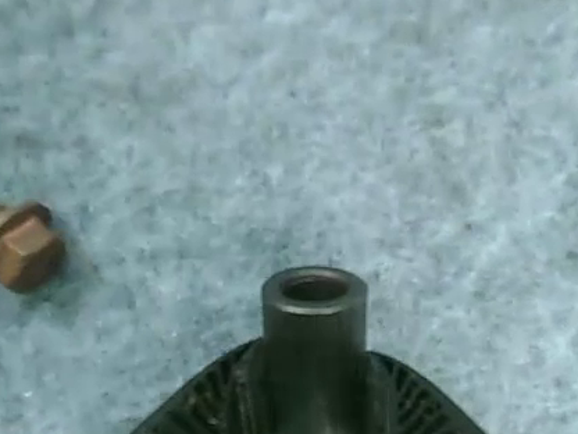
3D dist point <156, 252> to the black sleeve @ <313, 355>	4.9 centimeters
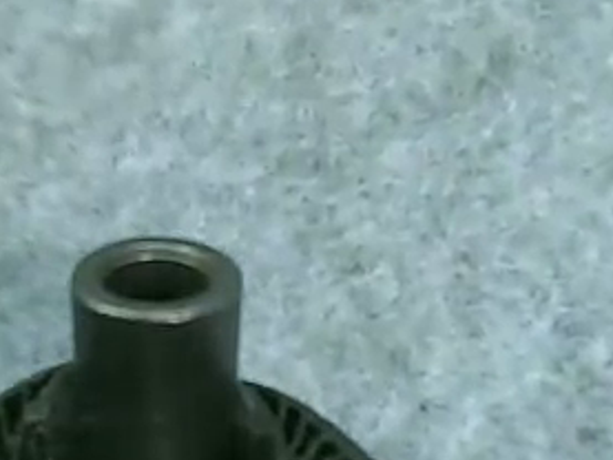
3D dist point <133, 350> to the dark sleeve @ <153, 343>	0.2 centimeters
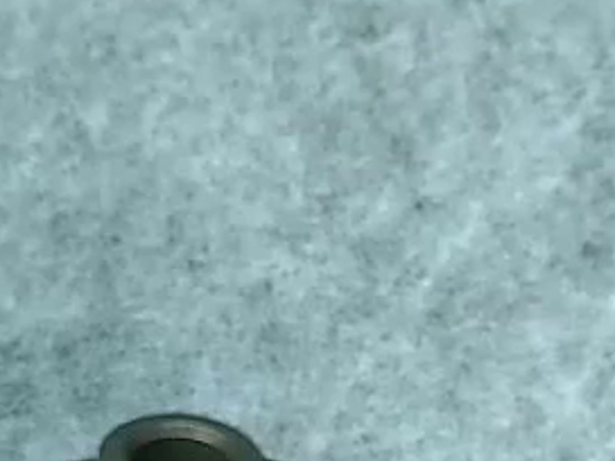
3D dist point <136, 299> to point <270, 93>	3.2 centimeters
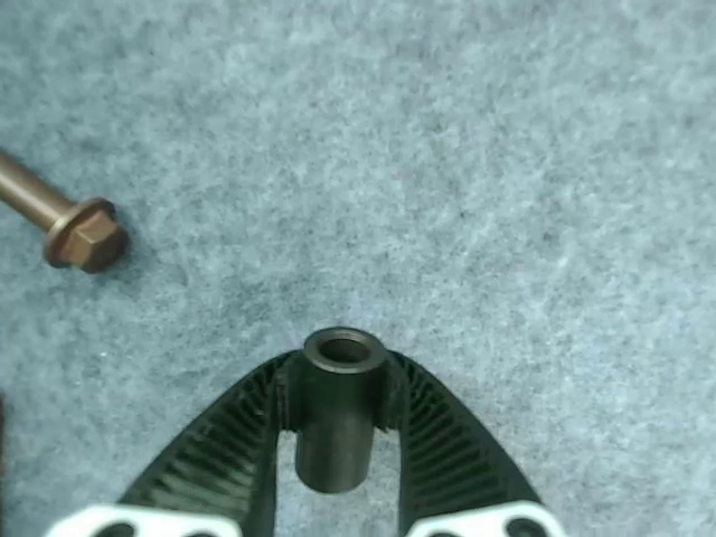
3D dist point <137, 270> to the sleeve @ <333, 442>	7.0 centimeters
